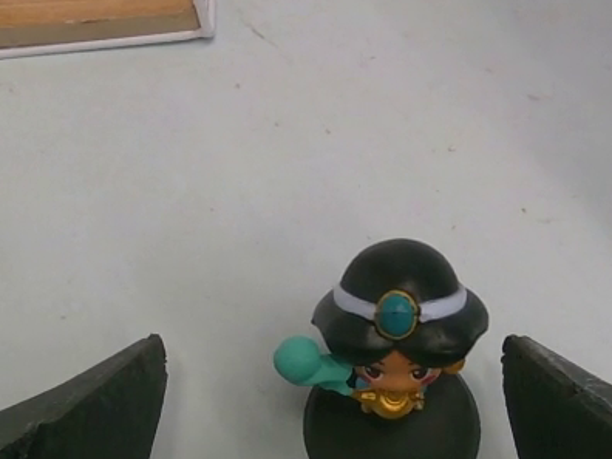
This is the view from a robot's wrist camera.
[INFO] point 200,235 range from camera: 19 centimetres
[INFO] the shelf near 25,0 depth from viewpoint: 24 centimetres
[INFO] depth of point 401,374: 12 centimetres
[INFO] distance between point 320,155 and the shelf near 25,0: 13 centimetres
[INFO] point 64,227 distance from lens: 20 centimetres
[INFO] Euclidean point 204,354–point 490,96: 14 centimetres
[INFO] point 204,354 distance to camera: 17 centimetres
